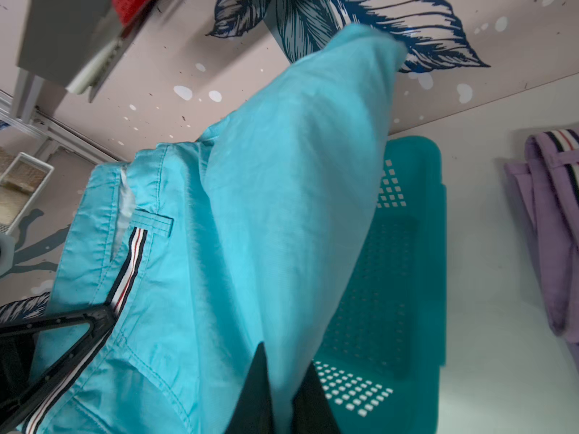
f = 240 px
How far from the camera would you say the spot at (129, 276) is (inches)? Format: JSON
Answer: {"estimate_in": 7.6}
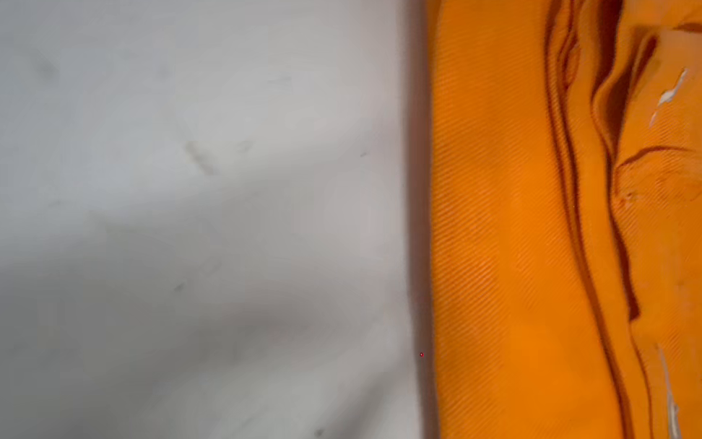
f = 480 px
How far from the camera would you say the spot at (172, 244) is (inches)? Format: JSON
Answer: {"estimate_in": 4.0}
